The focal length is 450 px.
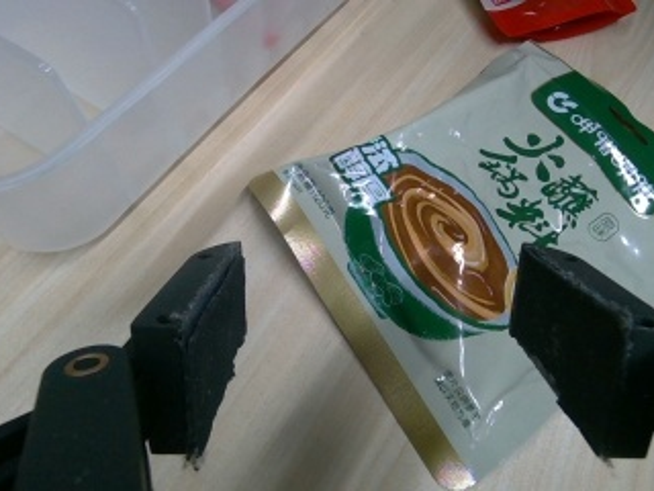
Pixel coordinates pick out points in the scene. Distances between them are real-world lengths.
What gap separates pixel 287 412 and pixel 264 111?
121 millimetres

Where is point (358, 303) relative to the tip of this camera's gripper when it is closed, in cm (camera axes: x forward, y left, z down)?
(3.3, 0.3, 1.2)

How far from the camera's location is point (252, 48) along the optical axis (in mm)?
160

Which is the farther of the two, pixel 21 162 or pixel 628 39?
pixel 628 39

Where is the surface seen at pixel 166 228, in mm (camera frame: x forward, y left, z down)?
(160, 57, -6)

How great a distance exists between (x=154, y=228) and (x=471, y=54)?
0.562ft

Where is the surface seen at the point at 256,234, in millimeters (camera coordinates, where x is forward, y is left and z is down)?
(163, 25, -4)

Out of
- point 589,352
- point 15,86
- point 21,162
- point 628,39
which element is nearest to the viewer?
point 589,352

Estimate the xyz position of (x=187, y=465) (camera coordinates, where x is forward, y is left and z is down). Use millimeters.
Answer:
(128, 40, 63)

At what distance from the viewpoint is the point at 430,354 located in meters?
0.139

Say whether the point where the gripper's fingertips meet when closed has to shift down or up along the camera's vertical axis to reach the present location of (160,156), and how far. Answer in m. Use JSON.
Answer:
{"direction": "up", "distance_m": 0.037}

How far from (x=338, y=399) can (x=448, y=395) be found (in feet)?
0.113

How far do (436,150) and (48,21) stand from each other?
0.578ft

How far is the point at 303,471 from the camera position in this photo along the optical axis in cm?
13.0

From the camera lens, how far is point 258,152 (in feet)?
0.588

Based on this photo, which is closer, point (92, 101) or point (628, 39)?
point (92, 101)

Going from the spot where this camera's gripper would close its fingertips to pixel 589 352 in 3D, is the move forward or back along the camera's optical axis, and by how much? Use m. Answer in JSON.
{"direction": "back", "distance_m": 0.041}

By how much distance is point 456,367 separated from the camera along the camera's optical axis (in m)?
0.138

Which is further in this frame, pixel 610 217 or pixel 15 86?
pixel 610 217

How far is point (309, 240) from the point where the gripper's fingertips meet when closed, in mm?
44

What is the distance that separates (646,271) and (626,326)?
5.25 inches

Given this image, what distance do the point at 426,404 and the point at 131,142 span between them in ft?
0.387

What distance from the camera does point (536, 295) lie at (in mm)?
88

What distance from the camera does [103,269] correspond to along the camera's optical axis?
151 mm

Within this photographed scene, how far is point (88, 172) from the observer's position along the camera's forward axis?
0.121 metres

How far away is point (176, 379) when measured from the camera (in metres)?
0.067

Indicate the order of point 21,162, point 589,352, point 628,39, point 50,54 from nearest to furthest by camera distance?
1. point 589,352
2. point 21,162
3. point 50,54
4. point 628,39
